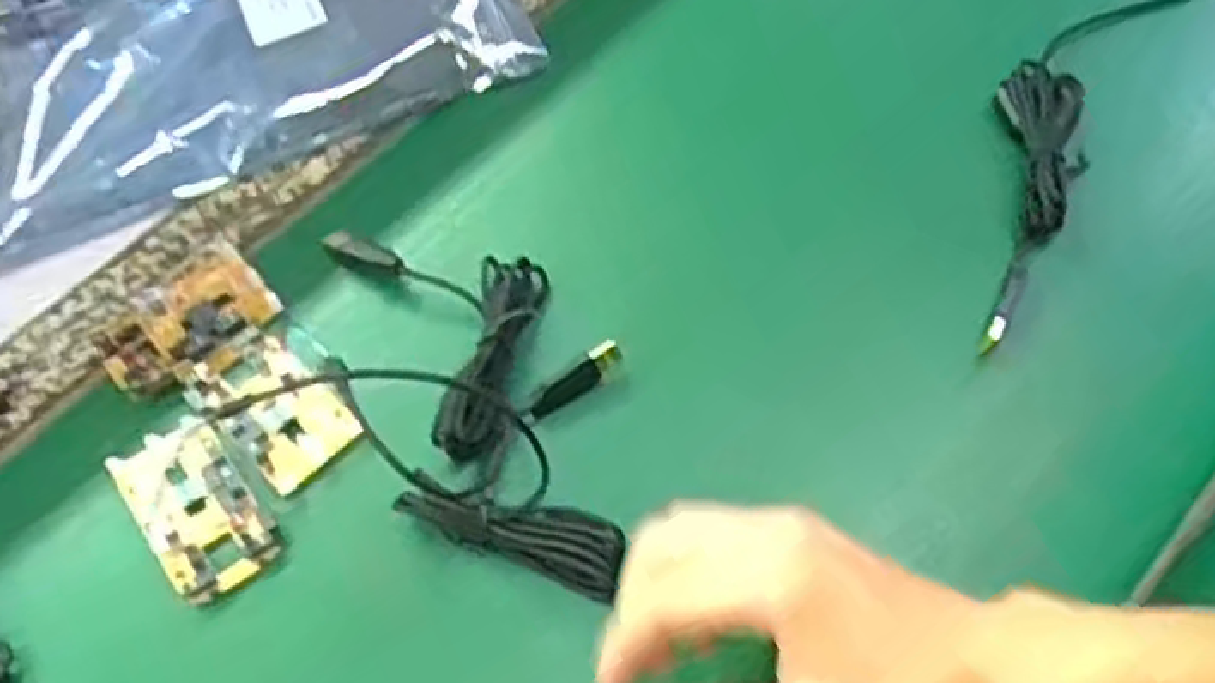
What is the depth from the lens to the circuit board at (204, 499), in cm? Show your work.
Edge pixels: (148, 434), (236, 588)
True size across the line of sight: about 7.5 cm
Apparent size = sqrt((236 - 148)^2 + (588 - 434)^2) = 177 px
Focal length: about 1170 px
Distance from the camera = focal length * true size / apparent size = 1170 * 7.5 / 177 = 49.6 cm
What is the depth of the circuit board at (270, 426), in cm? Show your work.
Edge pixels: (192, 363), (307, 483)
True size across the line of sight: about 7.4 cm
Apparent size = sqrt((307 - 192)^2 + (483 - 363)^2) = 166 px
Distance from the camera = focal length * true size / apparent size = 1170 * 7.4 / 166 = 52.2 cm
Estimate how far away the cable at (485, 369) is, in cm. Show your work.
Edge pixels: (320, 240), (506, 442)
True size across the line of sight: about 12.5 cm
Apparent size = sqrt((506 - 320)^2 + (442 - 240)^2) = 275 px
Distance from the camera = focal length * true size / apparent size = 1170 * 12.5 / 275 = 53.2 cm
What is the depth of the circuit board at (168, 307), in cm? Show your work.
Edge pixels: (112, 381), (260, 274)
True size across the line of sight: about 8.6 cm
Apparent size = sqrt((260 - 112)^2 + (381 - 274)^2) = 183 px
Distance from the camera = focal length * true size / apparent size = 1170 * 8.6 / 183 = 55.0 cm
